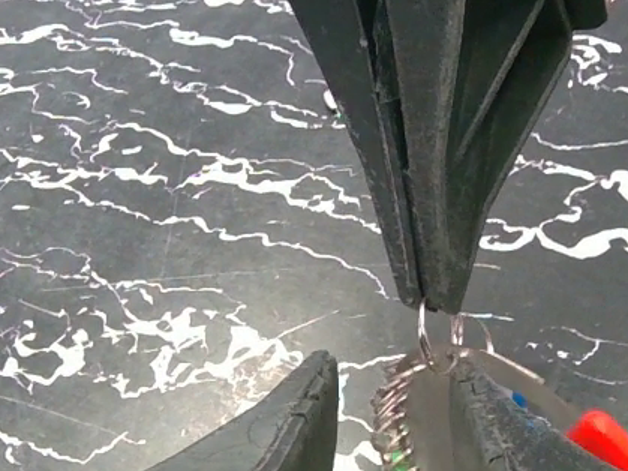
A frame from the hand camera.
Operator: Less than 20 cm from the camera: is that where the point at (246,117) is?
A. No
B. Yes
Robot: A
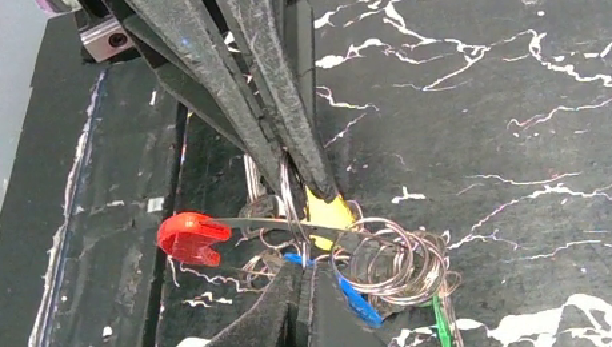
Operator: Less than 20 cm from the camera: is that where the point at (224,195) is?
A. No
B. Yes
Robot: A
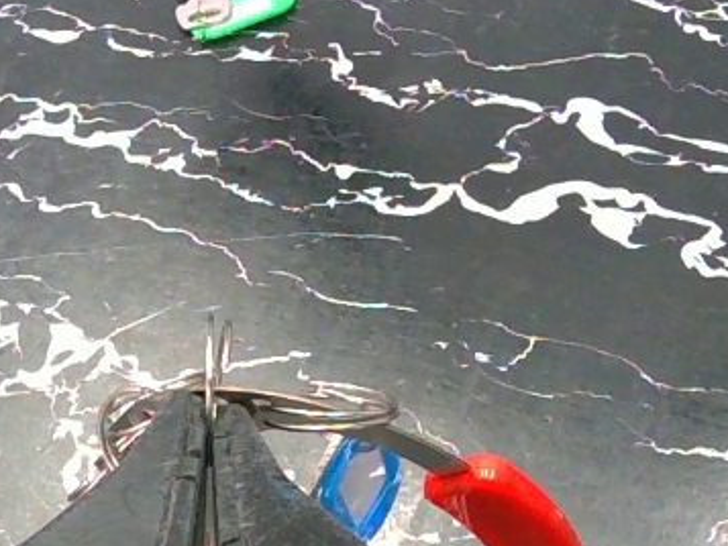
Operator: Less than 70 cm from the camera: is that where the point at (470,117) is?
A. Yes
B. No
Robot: A
